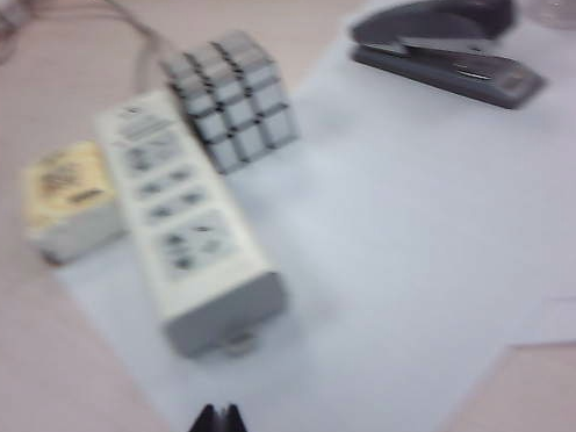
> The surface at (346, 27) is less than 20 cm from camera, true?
no
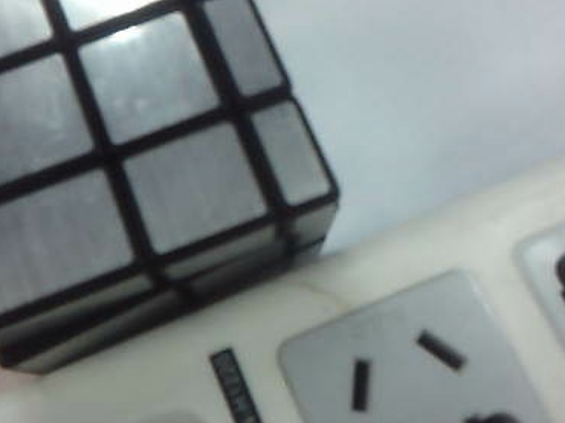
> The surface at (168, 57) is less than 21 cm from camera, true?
yes
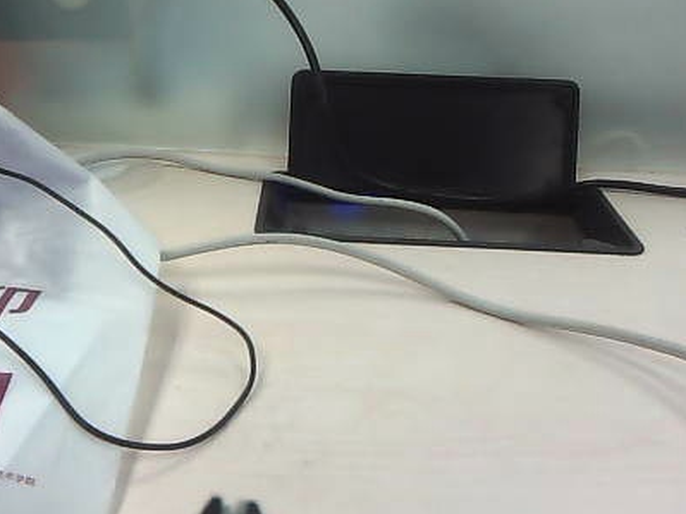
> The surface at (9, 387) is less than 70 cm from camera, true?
yes
